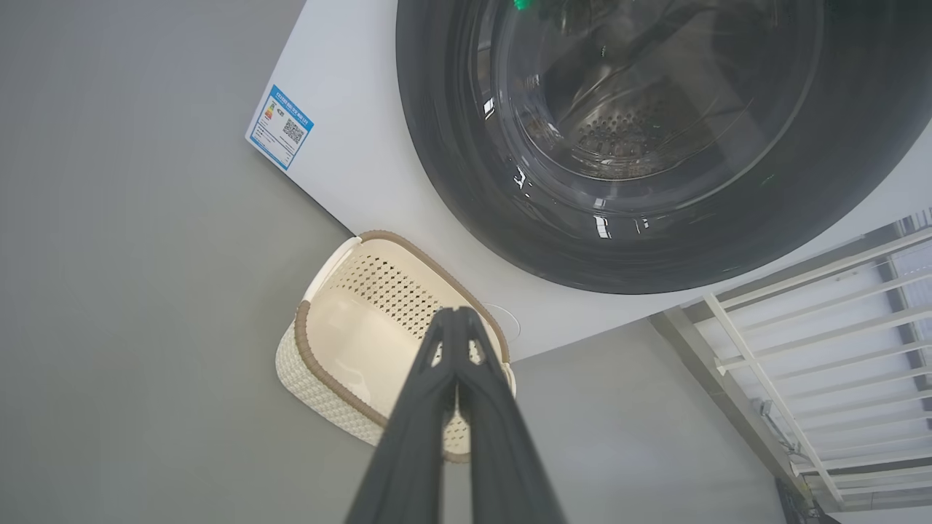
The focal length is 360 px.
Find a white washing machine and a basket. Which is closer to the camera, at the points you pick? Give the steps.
White washing machine: at (619, 151), depth: about 40.7 cm
Basket: at (380, 288), depth: about 52.5 cm
Comparison: 40.7 < 52.5
Closer: white washing machine
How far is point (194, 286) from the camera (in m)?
0.401
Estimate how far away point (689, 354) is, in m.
1.487
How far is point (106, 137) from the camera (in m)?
0.403
